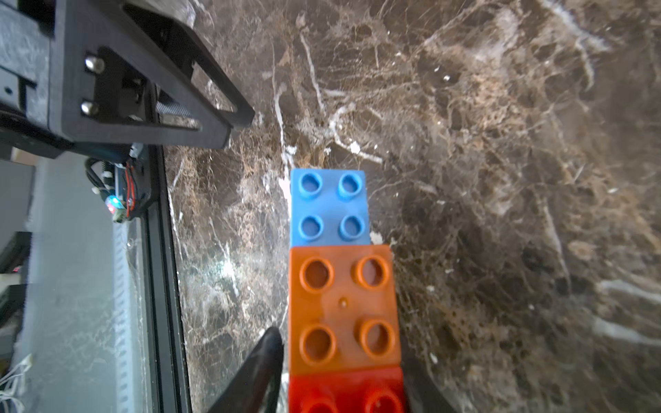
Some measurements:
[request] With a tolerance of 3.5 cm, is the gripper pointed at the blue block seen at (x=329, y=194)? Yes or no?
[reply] No
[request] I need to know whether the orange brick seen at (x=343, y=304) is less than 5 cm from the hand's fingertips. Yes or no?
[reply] Yes
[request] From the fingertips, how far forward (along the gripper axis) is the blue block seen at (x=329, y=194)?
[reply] Approx. 0.6 in
